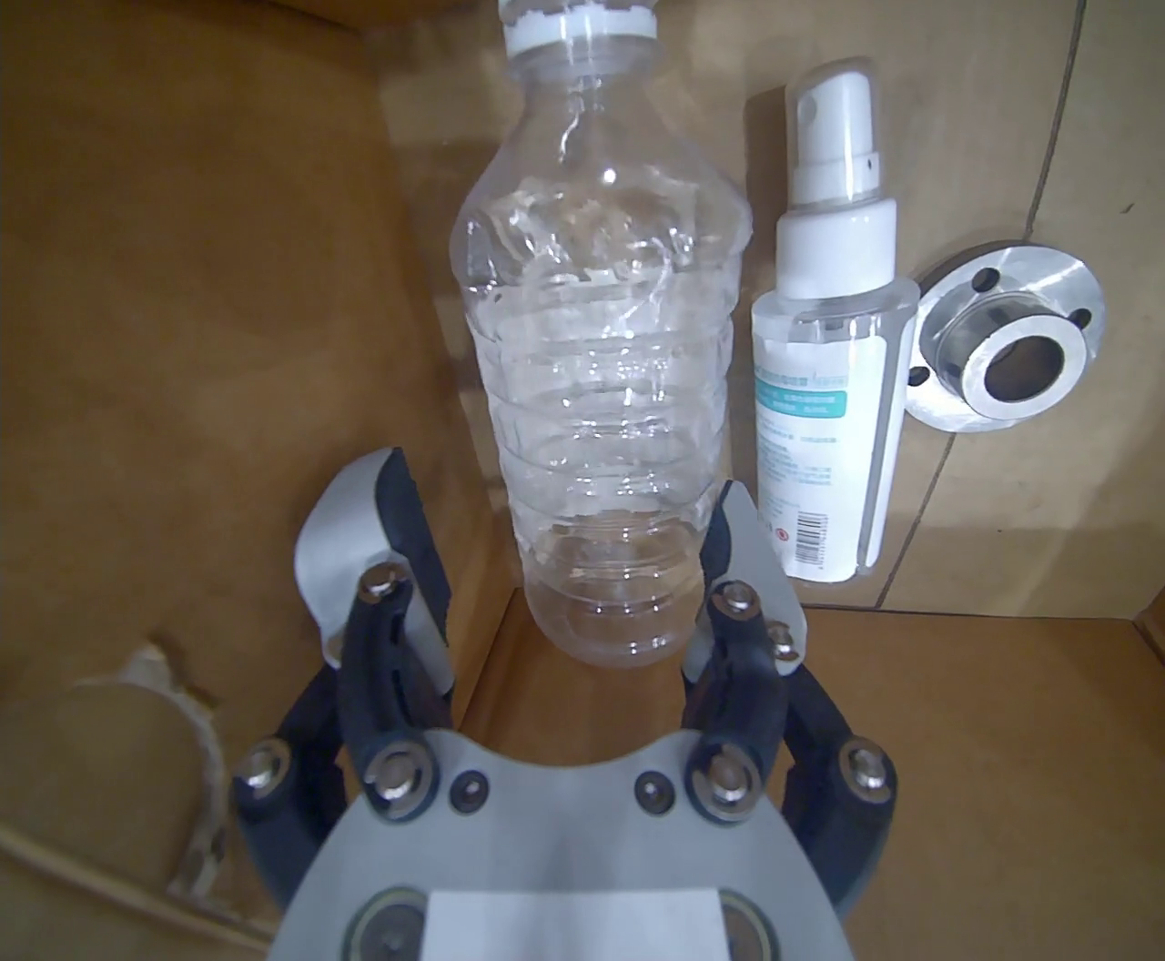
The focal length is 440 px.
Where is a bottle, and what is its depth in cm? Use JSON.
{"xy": [835, 328], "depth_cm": 10.8}
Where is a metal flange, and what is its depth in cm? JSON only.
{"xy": [1008, 328], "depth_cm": 11.1}
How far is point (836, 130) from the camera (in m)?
0.097
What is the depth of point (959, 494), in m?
0.151
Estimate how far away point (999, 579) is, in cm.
17.0
